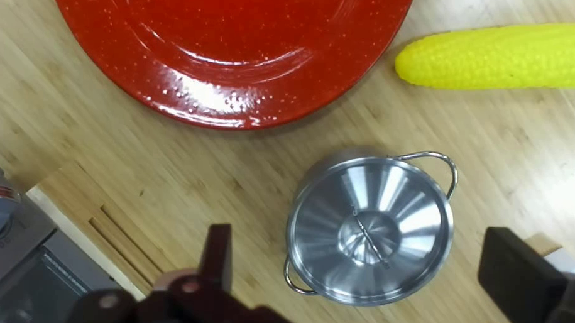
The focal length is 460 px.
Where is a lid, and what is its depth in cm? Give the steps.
Position in the image: (374, 235)
Endpoints: (287, 223), (453, 232)
Apparent span = sqrt((453 - 287)^2 + (232 - 223)^2) = 166 px
True span ≈ 11.9 cm
Depth = focal length * true span / apparent span = 460 * 11.9 / 166 = 33.0 cm
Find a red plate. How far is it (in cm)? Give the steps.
Position in the image: (236, 30)
Endpoints: (79, 43), (389, 43)
Apparent span = 389 - 79 = 310 px
True span ≈ 22.0 cm
Depth = focal length * true span / apparent span = 460 * 22.0 / 310 = 32.6 cm
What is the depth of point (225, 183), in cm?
39.0
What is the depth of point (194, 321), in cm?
10.4
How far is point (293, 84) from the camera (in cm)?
34.3
